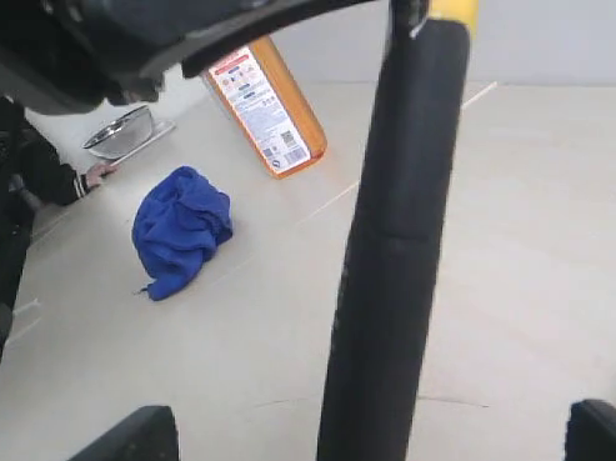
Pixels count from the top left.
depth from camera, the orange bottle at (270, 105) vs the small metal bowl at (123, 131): closer
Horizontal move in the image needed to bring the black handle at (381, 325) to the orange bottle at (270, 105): left.
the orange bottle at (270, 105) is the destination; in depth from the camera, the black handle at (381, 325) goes farther
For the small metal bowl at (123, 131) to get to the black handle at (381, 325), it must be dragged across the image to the right.
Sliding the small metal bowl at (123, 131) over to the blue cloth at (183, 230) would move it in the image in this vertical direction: down.
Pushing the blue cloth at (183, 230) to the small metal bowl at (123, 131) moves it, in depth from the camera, farther
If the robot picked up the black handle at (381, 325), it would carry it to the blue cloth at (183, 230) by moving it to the left in the frame.
